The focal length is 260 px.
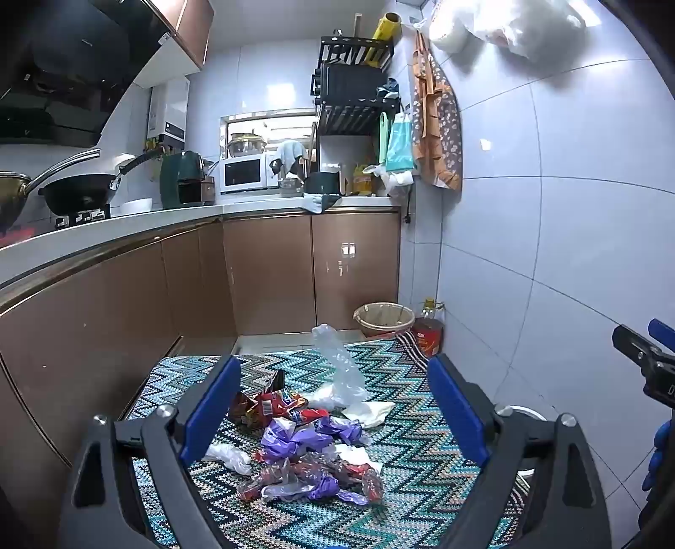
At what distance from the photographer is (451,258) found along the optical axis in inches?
42.68

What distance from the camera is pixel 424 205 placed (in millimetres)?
1101

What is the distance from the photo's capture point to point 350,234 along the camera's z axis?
1285 mm

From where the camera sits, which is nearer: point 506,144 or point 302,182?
point 506,144

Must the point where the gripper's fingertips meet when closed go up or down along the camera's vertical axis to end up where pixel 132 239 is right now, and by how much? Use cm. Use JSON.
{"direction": "up", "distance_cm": 14.3}

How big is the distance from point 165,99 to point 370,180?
144.0 centimetres

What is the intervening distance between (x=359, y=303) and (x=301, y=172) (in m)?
0.917

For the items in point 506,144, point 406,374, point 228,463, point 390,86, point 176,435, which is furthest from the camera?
point 390,86

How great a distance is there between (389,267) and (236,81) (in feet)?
5.760

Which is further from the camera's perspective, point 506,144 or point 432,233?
point 432,233

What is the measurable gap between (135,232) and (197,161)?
2.909 ft

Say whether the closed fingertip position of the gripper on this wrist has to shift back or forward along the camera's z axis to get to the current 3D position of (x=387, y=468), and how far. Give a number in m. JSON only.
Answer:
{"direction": "forward", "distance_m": 0.150}

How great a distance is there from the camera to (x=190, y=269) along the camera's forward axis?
32.49 inches

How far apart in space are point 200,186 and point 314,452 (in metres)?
1.471

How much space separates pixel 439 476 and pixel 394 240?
1190 mm

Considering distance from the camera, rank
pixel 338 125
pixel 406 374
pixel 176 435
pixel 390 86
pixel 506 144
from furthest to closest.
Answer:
1. pixel 338 125
2. pixel 390 86
3. pixel 506 144
4. pixel 406 374
5. pixel 176 435

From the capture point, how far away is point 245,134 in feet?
5.177

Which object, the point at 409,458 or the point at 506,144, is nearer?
the point at 409,458

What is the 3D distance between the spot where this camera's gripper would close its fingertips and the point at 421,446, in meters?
0.295

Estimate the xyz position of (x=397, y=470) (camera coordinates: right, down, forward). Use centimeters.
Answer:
(8.4, 24.8, 27.4)

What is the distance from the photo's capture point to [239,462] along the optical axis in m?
0.252

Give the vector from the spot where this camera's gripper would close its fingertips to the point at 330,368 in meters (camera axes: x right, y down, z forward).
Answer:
(-0.009, 0.134, 0.372)

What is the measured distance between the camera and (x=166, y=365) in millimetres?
474

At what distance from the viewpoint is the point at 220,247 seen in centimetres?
115.6

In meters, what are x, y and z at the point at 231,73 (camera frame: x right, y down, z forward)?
(-0.777, -1.597, 1.356)

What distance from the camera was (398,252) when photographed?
134.8cm

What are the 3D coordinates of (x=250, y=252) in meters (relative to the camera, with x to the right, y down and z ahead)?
(-0.424, -0.164, 1.253)
